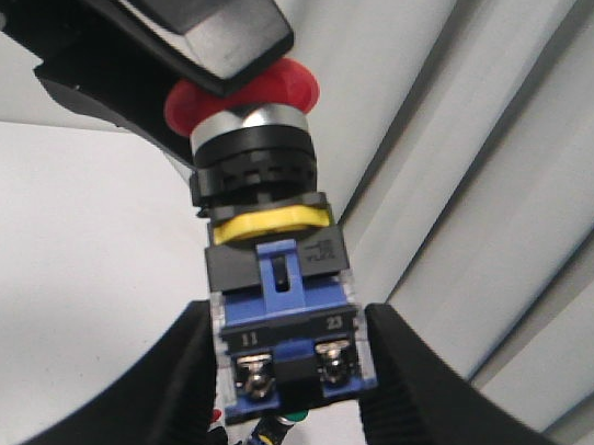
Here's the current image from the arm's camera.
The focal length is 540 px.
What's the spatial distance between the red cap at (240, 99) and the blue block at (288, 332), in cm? 5.0 cm
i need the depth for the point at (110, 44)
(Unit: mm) 174 mm
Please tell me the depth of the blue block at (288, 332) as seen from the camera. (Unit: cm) 10.2 cm
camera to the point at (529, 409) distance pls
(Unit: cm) 49.8 cm
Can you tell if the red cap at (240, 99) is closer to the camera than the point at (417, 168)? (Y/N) Y
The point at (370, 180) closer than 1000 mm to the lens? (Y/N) Y
